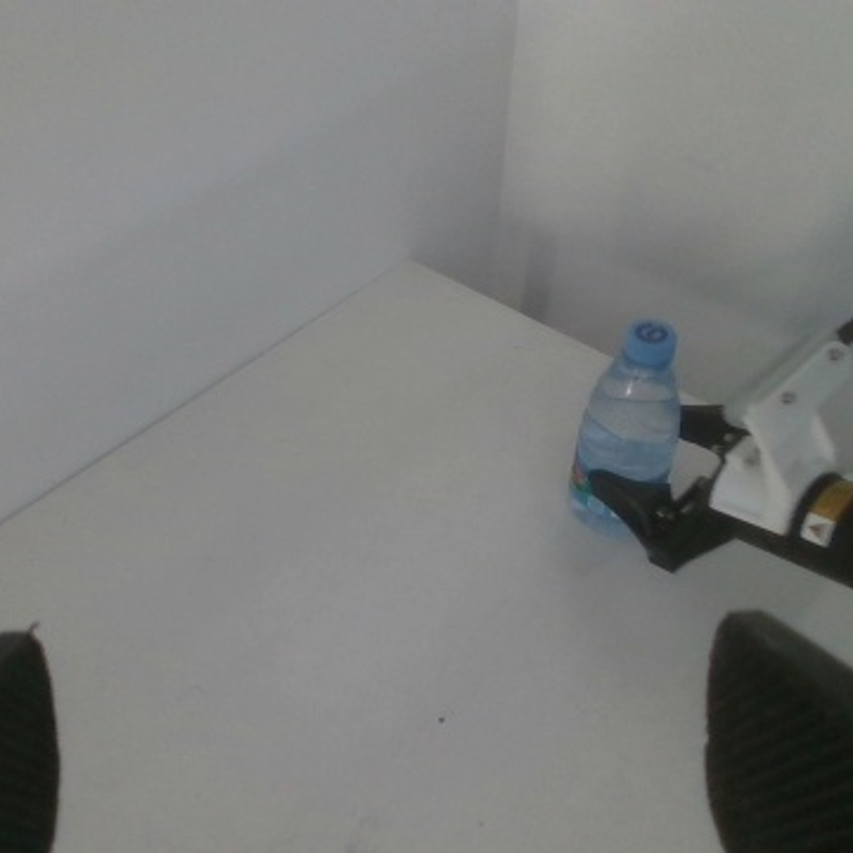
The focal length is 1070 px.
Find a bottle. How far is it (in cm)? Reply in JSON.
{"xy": [631, 425], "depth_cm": 66.2}
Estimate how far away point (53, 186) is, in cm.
67.3
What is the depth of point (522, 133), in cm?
100.3
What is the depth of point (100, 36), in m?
0.640
